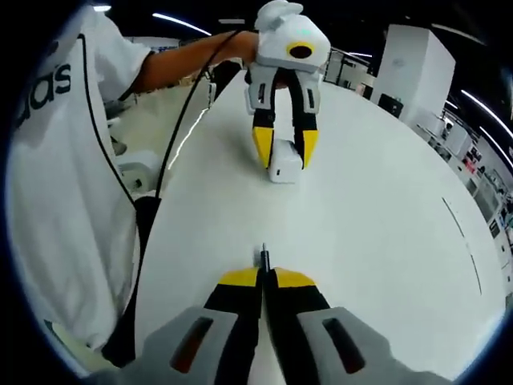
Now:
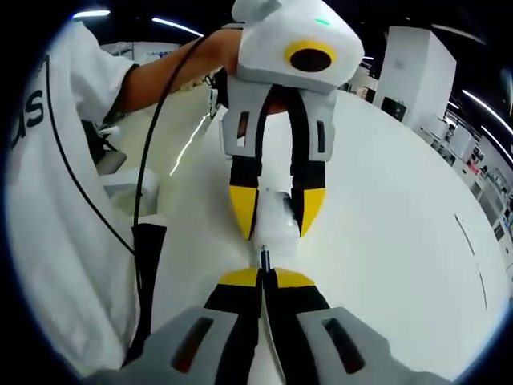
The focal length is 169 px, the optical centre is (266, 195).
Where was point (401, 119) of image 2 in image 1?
[397, 116]
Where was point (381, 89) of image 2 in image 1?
[378, 86]
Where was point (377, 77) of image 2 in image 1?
[375, 74]
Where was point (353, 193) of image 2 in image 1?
[337, 164]
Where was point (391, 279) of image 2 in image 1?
[374, 235]
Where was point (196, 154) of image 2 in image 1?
[199, 131]
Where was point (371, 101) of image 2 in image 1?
[369, 97]
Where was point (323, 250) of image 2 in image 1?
[307, 202]
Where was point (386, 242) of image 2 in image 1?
[368, 204]
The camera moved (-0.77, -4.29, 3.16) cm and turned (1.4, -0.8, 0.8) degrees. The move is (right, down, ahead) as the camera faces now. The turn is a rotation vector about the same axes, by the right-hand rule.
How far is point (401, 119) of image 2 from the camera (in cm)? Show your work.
Same point in image 1: (397, 116)
Lens distortion: too large to triangulate
Estimated depth ≈ 187.0 cm
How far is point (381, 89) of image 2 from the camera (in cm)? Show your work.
Same point in image 1: (378, 86)
Lens distortion: too large to triangulate
Estimated depth ≈ 218.9 cm
